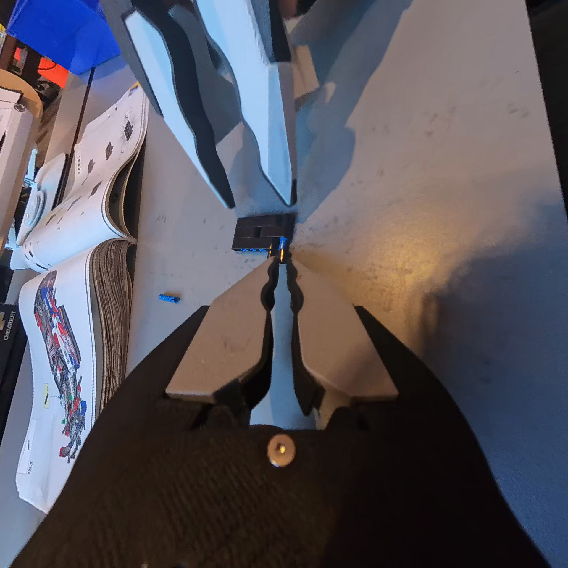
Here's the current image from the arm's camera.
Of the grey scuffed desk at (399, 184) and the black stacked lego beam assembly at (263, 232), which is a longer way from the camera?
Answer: black stacked lego beam assembly
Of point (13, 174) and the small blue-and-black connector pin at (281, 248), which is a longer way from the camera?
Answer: point (13, 174)
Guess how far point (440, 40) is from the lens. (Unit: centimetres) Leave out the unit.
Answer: 13.3
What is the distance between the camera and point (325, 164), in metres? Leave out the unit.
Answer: 0.156
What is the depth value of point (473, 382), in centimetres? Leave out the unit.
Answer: 9.9
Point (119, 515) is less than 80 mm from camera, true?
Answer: Yes
